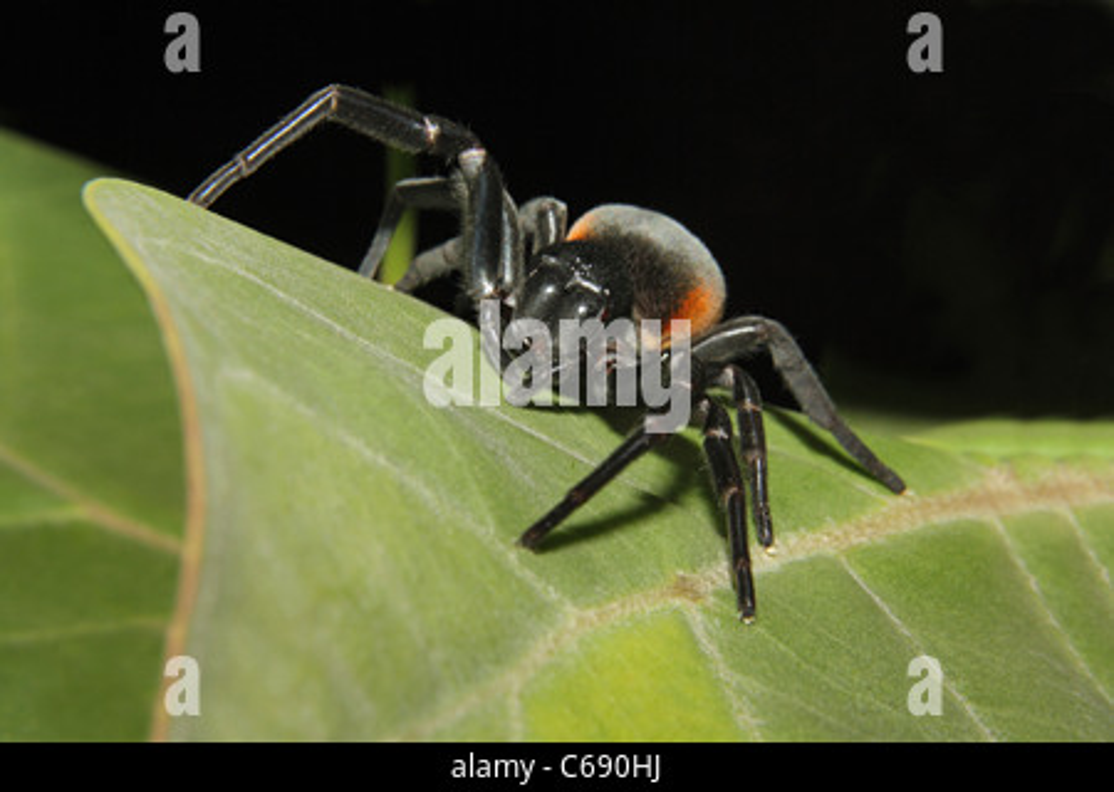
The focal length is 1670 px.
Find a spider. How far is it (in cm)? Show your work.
Location: (580, 288)
Edges: (308, 100), (902, 491)
Size in the image = √((902 − 308)² + (491 − 100)²) = 711 px
Actual size ≈ 4.1 cm
Distance from the camera = focal length × actual size / size in the image = 1670 × 4.1 / 711 = 9.6 cm
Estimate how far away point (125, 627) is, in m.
0.084
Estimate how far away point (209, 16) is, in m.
0.102
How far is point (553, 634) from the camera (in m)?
0.066
